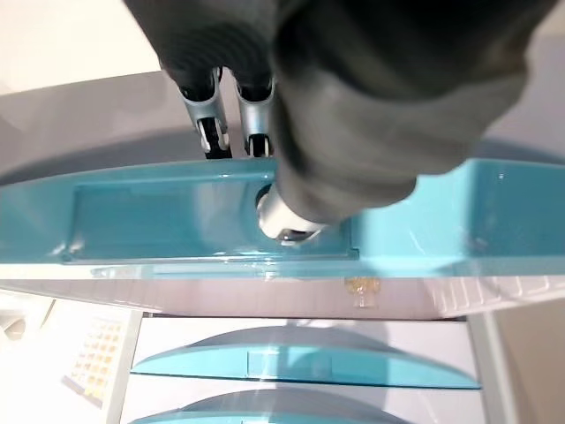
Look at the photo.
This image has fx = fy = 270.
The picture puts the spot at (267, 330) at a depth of 32.0 cm.
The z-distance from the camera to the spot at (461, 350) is 28.6 cm.
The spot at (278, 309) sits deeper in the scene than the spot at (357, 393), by 5.8 cm.
